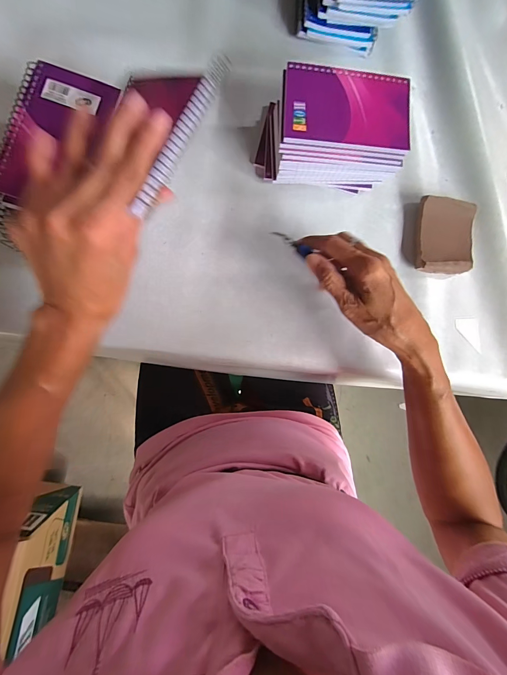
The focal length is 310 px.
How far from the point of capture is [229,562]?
0.662 feet

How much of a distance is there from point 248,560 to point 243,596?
0.031 meters

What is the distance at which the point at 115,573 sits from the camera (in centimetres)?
21.4

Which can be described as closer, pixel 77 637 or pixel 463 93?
pixel 77 637

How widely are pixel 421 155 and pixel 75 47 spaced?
1.443 feet

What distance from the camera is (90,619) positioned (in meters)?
0.186

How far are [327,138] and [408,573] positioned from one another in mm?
370

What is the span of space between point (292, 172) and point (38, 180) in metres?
0.244

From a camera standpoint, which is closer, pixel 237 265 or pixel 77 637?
pixel 77 637

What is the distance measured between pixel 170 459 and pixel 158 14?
0.563 meters

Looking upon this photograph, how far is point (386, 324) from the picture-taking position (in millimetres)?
265

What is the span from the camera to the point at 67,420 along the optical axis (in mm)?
1118

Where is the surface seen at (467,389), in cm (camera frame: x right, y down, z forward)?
(27.9, 6.7, 40.6)

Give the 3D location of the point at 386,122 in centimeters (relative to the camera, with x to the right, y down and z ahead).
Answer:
(13.5, -22.0, 31.8)

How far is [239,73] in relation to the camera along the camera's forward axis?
1.245 ft

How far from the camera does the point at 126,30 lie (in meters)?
0.380

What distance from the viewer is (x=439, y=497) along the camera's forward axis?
1.035 ft

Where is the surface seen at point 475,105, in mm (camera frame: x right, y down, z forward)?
(284, -297, 398)

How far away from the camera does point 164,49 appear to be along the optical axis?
0.380 m

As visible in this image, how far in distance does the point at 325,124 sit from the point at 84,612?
0.438 metres
